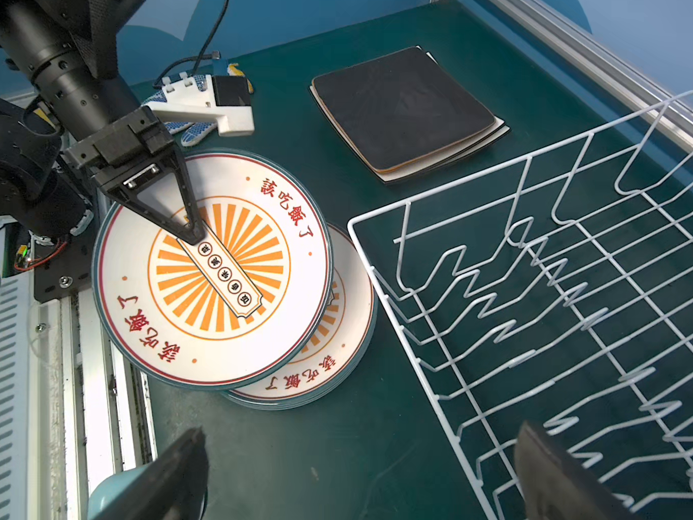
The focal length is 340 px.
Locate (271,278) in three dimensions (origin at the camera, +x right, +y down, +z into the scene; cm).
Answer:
(-6.5, 1.4, 30.3)

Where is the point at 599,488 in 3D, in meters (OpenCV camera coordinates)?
(0.051, 0.043, 0.069)

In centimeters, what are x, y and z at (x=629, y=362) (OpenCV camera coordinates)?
(28.7, 9.7, 34.1)

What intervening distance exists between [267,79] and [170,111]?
374 millimetres

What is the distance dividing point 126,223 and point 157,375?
12.0 cm

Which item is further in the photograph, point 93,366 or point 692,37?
point 692,37

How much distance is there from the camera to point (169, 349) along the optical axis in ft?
0.933

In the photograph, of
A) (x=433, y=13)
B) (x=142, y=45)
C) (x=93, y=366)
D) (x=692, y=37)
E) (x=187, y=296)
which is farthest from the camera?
(x=433, y=13)

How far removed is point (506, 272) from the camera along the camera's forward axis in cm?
39.3

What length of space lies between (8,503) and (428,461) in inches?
14.56

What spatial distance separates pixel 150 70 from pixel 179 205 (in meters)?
0.511

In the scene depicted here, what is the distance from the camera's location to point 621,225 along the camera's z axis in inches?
16.39

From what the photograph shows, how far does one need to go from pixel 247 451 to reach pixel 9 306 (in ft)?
1.059

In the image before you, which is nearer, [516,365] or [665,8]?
[516,365]

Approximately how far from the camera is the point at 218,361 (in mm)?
287

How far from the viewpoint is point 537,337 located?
358 mm

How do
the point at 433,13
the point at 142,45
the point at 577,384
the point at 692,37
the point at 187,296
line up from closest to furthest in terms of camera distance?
the point at 187,296 → the point at 577,384 → the point at 692,37 → the point at 142,45 → the point at 433,13

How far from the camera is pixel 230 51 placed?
658mm

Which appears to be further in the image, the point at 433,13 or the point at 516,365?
the point at 433,13

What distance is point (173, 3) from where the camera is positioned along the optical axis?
1.894ft

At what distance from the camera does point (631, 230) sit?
1.353ft

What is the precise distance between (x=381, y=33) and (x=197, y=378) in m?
0.650

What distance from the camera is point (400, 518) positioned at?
0.297 meters
